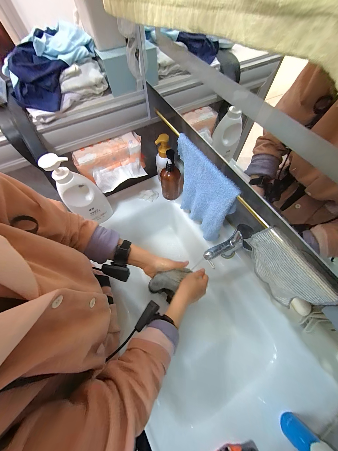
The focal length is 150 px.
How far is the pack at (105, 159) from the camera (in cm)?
51.6
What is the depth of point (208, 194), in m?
0.414
